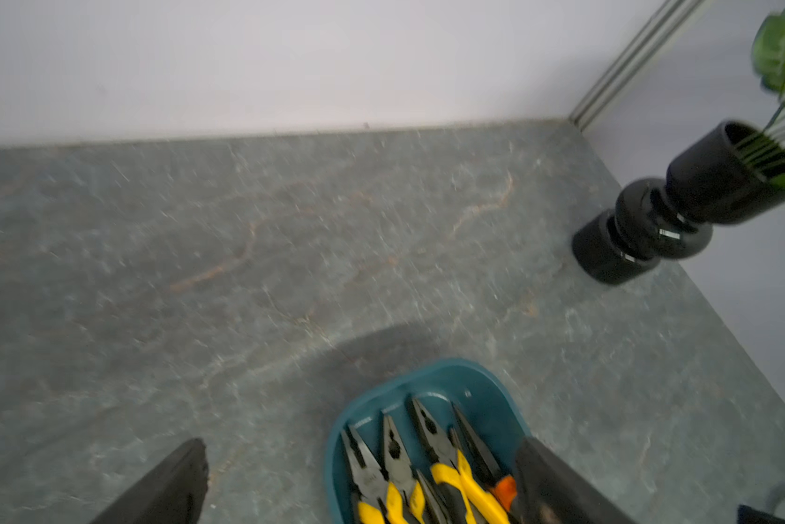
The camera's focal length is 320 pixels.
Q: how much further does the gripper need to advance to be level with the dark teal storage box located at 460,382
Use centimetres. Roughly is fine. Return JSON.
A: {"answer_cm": 15}
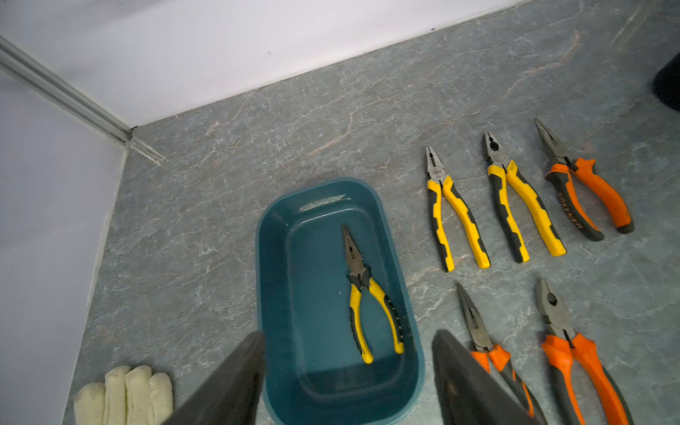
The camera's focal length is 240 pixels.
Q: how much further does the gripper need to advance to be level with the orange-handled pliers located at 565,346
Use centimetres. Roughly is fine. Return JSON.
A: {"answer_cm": 10}
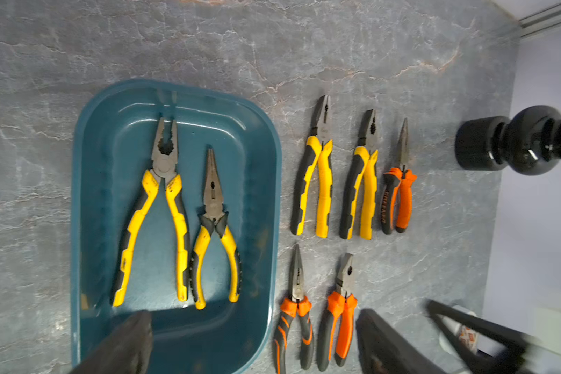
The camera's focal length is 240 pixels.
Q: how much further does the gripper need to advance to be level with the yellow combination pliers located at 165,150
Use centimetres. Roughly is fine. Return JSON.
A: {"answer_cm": 17}
